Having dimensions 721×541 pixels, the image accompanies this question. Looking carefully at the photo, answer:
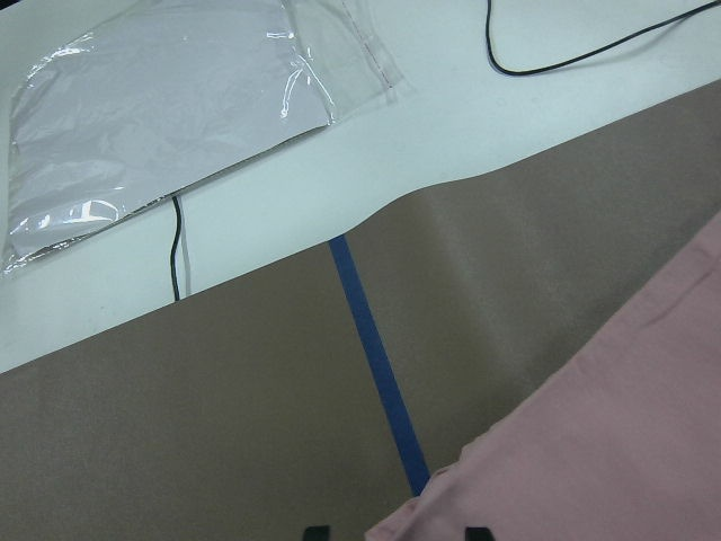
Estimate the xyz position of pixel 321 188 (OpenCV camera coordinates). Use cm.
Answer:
(-3.4, -7.4, 45.5)

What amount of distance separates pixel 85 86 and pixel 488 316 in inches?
21.83

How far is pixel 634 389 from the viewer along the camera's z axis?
22.4 centimetres

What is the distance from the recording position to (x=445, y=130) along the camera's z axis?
1.480 feet

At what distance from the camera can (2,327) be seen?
471 mm

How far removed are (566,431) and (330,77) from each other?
1.338ft

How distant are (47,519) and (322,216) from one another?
0.277 m

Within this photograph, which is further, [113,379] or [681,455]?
[113,379]

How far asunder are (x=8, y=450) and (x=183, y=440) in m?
0.108

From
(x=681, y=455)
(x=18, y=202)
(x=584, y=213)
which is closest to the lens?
(x=681, y=455)

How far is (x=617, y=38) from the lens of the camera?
0.452 metres

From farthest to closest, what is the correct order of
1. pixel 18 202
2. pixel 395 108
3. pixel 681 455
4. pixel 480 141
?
pixel 18 202 → pixel 395 108 → pixel 480 141 → pixel 681 455

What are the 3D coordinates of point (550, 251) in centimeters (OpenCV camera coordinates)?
(9.5, -1.1, 26.2)

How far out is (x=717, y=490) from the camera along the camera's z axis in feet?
0.658

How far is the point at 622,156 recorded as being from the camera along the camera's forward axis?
0.277 m

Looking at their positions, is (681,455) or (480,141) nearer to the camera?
(681,455)

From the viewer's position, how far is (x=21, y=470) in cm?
27.9

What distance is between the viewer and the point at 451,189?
0.293m

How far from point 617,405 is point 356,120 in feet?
1.132

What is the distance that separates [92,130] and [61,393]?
0.360 metres

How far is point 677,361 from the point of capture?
225 mm

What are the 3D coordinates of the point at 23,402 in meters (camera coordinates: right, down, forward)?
(-0.194, 0.074, 0.300)

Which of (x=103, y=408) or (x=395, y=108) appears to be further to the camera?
(x=395, y=108)
